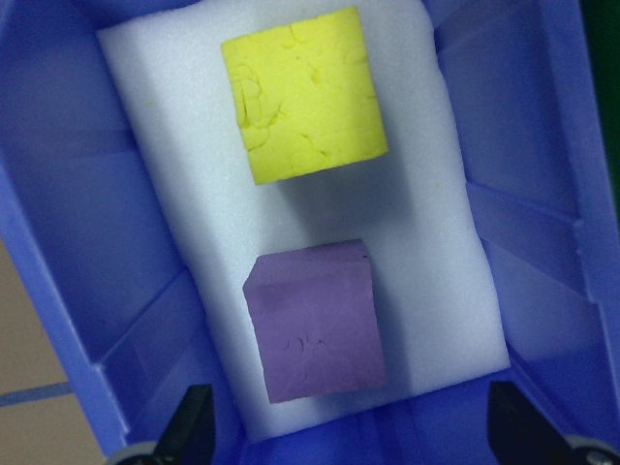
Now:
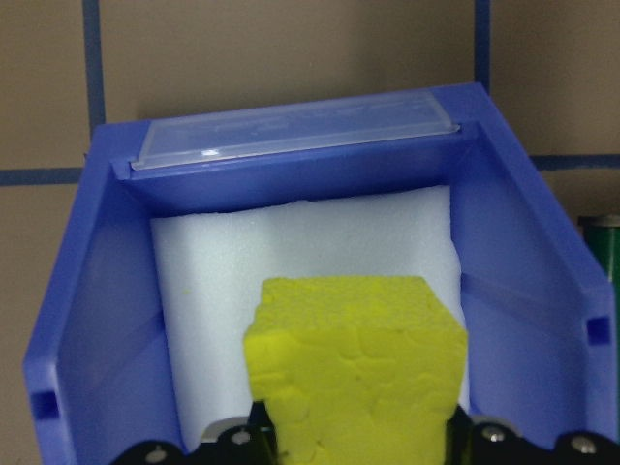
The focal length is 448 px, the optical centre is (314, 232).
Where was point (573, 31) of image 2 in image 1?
out of view
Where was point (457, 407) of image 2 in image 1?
on the gripper
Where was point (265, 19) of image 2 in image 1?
out of view
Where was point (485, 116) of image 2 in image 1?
out of view
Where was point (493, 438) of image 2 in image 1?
on the gripper
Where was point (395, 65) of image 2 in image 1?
out of view
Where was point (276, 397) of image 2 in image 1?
moved
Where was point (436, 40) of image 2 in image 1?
out of view
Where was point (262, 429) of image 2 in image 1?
on the gripper
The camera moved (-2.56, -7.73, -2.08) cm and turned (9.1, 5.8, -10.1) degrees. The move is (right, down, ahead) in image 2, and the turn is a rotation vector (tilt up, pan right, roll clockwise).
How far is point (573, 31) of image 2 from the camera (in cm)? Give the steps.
Match in image 1: out of view, so can't triangulate
Depth ≈ 27.7 cm
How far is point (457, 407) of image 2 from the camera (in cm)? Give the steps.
Match in image 1: it moves with the camera, so can't triangulate
Depth ≈ 12.4 cm
